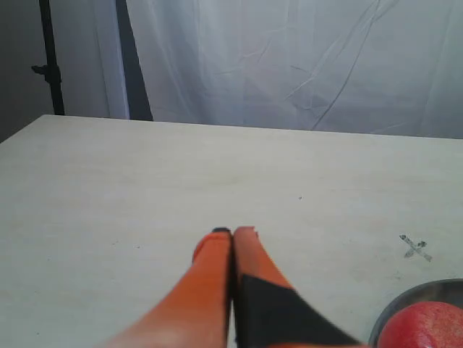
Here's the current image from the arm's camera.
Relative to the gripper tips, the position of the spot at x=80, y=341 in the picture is lower.
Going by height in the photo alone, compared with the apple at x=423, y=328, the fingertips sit higher.
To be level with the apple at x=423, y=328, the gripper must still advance 10.0 centimeters.
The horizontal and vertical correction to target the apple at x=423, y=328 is 13.9 centimeters to the right and 13.6 centimeters down.
